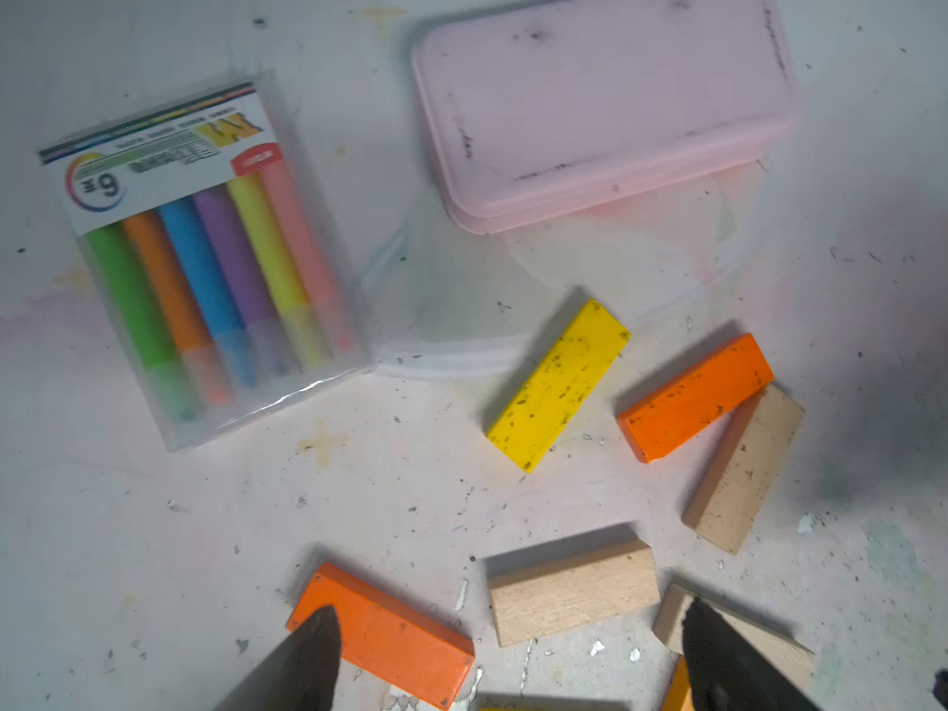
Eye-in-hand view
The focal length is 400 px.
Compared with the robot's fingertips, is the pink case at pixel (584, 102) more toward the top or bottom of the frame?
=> top
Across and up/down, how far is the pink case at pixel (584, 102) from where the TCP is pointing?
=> 3.6 centimeters right, 11.4 centimeters up
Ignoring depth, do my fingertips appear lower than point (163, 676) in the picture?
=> no
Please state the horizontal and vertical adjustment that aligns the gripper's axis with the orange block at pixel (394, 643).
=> 5.7 centimeters left, 10.5 centimeters down
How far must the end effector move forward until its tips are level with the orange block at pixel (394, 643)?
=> 5.9 centimeters
